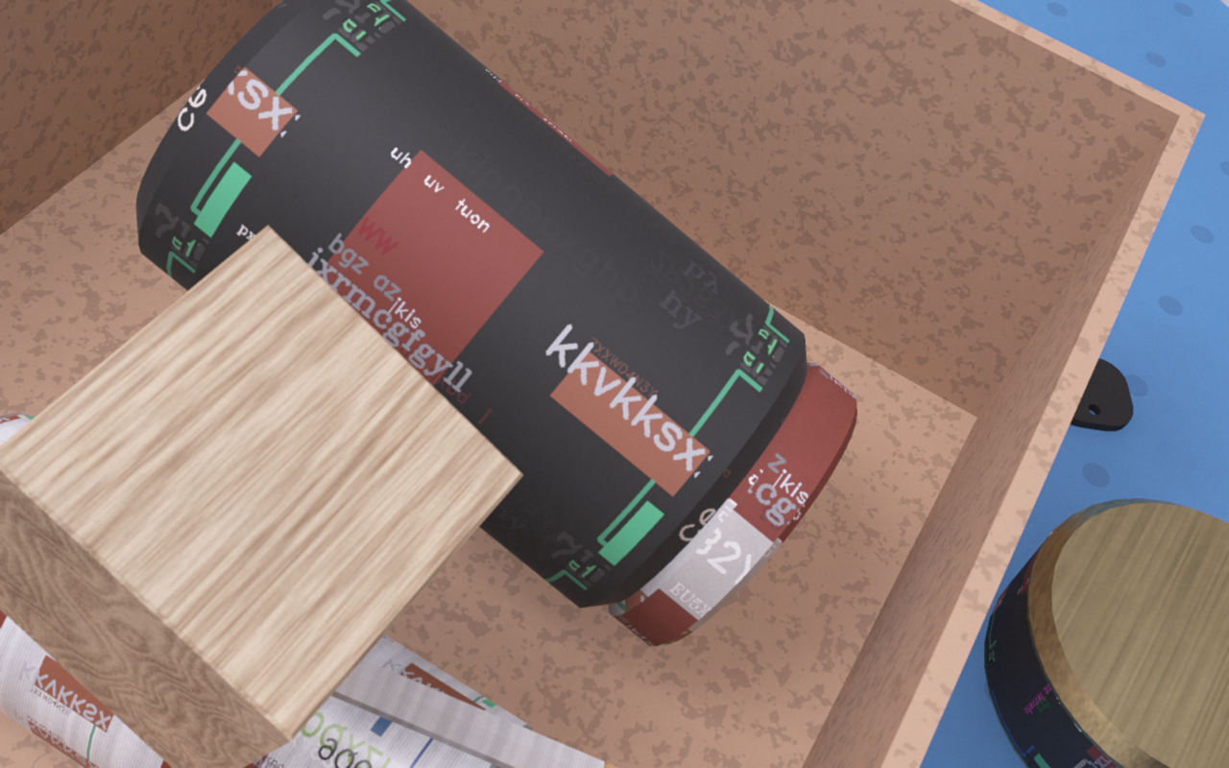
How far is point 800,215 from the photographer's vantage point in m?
0.403

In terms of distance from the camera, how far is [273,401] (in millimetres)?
228

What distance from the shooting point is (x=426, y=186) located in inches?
11.44

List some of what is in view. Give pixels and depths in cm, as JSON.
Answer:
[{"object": "jar", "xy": [514, 301], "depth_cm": 29.1}]

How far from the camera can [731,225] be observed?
0.418 m

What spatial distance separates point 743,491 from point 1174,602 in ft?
0.411

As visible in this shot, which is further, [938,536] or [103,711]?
[938,536]

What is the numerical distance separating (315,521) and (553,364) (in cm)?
8.0

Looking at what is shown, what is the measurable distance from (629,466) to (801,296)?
14.4 cm

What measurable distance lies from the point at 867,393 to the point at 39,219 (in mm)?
235

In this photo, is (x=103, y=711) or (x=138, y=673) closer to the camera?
(x=138, y=673)

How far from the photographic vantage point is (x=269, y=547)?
219mm

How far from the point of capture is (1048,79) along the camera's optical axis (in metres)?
0.339

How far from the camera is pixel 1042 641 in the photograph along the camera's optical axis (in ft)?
1.117

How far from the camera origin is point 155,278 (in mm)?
390

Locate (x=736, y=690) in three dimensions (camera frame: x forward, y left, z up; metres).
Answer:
(0.350, -0.030, -0.074)

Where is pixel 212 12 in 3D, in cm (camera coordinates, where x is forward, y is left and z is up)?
(42.5, 11.8, 10.9)

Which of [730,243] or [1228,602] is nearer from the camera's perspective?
[1228,602]
